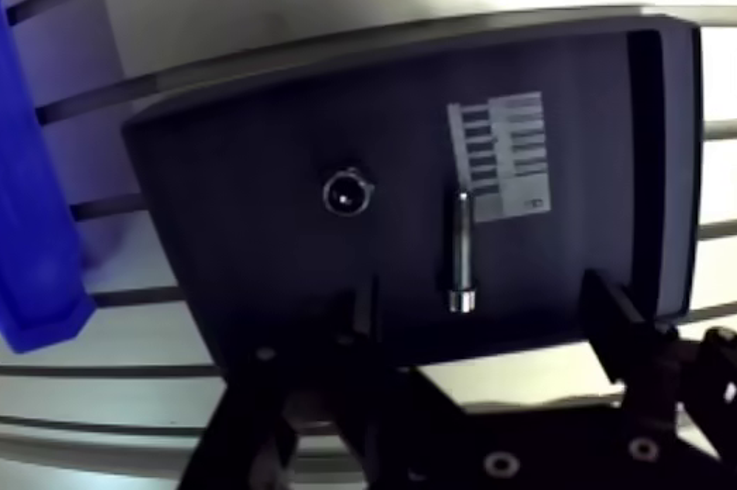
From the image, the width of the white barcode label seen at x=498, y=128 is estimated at 3.5 centimetres.
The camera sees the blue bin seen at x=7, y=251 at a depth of 18.1 centimetres.
